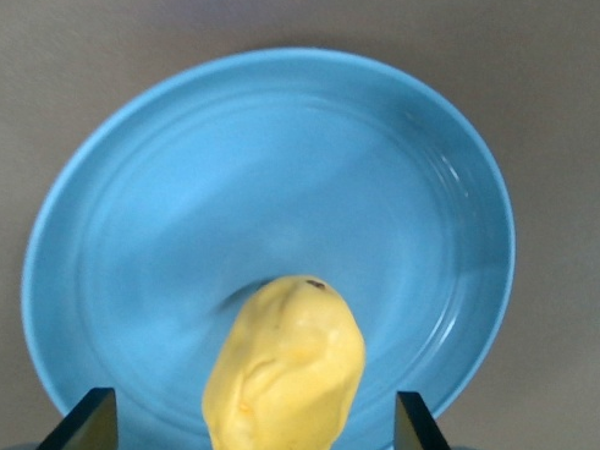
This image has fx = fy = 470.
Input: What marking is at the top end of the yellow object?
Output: A small dark spot
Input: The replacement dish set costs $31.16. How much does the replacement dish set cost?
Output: $31.16
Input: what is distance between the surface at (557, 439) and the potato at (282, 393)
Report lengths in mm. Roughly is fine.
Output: 221
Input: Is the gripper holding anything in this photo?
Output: No, the gripper doesn't appear to be holding anything.
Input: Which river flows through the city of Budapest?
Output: The Danube flows through Budapest.
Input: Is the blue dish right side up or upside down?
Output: The blue dish is right side up.
